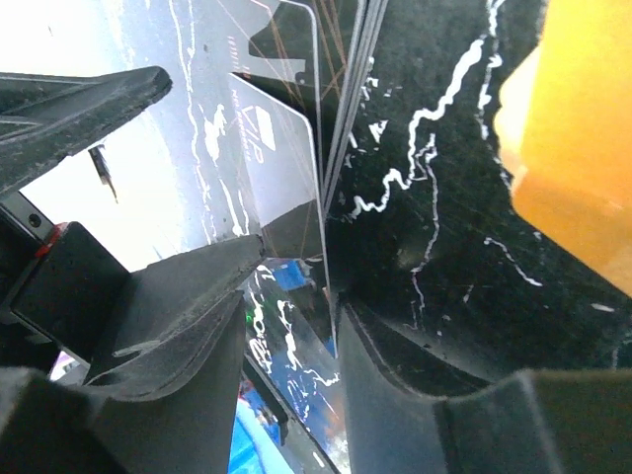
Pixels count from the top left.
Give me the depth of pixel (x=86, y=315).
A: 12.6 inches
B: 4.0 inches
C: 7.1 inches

C: 7.1 inches

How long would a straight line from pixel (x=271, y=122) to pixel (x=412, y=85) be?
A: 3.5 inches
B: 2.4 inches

B: 2.4 inches

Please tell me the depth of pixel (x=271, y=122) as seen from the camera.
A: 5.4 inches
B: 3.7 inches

A: 5.4 inches

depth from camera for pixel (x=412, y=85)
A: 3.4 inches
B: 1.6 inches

A: 3.4 inches

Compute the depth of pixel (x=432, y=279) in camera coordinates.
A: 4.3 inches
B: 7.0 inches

A: 4.3 inches

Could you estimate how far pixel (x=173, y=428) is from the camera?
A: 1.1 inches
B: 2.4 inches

B: 2.4 inches

